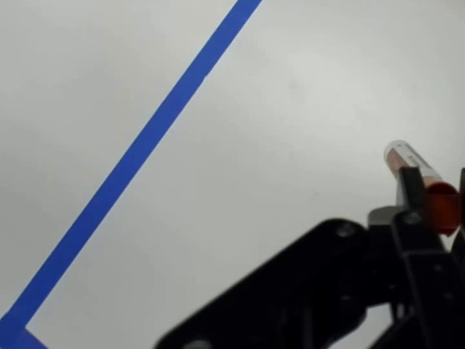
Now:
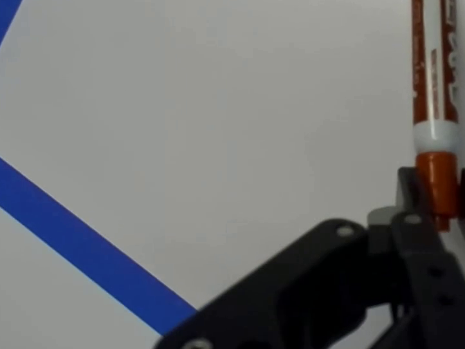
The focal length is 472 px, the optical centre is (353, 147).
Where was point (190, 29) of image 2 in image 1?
[183, 270]
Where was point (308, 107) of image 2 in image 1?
hidden
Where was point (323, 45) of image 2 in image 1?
hidden
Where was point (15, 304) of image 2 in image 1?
out of view
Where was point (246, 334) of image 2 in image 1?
on the gripper
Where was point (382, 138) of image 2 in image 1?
hidden
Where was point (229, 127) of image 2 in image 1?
hidden
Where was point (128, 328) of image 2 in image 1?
out of view
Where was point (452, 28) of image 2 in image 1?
hidden
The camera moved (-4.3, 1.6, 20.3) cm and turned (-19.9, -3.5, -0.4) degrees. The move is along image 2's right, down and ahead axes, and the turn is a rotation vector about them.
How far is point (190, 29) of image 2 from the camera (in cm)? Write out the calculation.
Match in image 1: (183, 270)
Lens distortion: small
Without the rotation = (183, 270) rotated by (19.9, 3.5, 0.4) degrees = (219, 101)
Parallax in y = 101 - 29 = 72 px
Pixels from centre = 101 - 147 = -46 px
Depth = (focal length * move down - pixels from centre * move ahead) / parallax = (472 * 1.6 - (-46) * 20.3) / 72 = (755.2 - (-933.8)) / 72 = 1689 / 72 = 23.5 cm
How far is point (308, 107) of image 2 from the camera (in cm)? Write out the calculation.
Match in image 1: hidden, so can't triangulate
Estimated depth ≈ 22.2 cm
